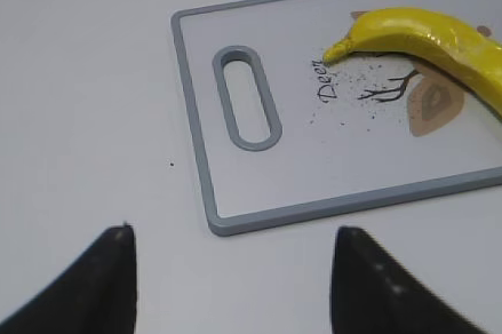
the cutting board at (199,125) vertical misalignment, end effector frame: Down by 8.2 cm
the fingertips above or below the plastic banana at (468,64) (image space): Below
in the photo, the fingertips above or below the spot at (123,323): Above
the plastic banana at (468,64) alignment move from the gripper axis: Right by 17.7 cm and down by 3.6 cm
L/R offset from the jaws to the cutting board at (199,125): Left by 2.3 cm
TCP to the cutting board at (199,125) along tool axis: 30.1 cm
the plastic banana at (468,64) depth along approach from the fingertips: 30.7 cm
